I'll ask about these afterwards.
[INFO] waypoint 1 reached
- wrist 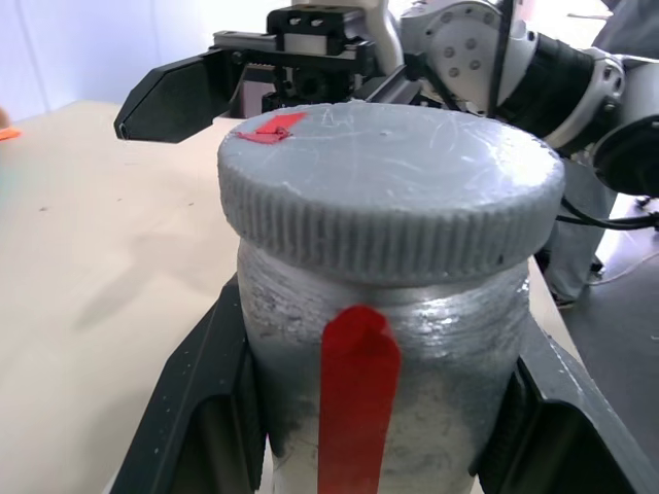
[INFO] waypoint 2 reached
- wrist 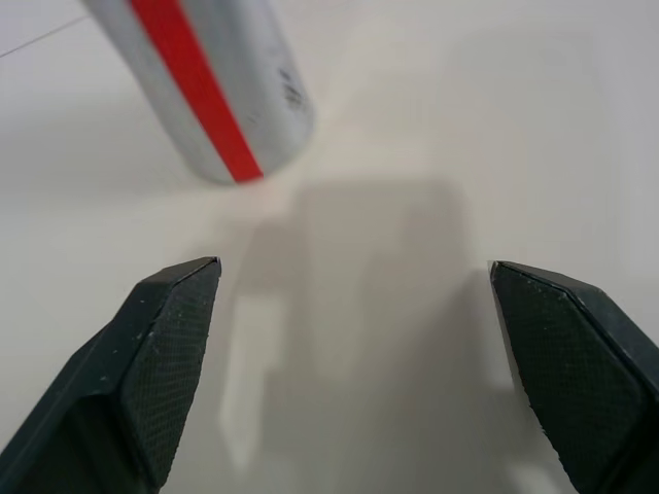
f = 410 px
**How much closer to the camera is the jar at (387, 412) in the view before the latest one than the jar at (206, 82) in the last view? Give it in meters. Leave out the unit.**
0.046

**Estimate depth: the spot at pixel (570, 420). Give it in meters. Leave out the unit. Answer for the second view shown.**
0.070

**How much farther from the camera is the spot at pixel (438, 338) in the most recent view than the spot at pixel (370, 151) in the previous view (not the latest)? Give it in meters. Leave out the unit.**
0.040

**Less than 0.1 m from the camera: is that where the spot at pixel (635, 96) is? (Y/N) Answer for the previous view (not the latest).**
N

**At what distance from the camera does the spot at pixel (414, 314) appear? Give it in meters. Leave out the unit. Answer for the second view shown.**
0.104

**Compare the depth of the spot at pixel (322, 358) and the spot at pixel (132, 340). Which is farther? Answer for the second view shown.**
spot at pixel (322, 358)

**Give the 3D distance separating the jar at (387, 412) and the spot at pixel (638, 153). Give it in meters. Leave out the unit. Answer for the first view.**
0.264

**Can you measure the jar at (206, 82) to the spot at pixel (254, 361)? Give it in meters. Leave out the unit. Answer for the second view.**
0.073

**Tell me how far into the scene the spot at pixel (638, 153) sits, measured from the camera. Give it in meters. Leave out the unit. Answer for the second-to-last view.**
0.238

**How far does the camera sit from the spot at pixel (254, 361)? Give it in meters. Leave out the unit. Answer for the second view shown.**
0.105

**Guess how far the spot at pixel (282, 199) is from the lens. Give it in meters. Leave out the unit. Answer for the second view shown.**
0.130

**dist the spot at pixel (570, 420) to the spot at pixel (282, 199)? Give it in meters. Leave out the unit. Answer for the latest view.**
0.095

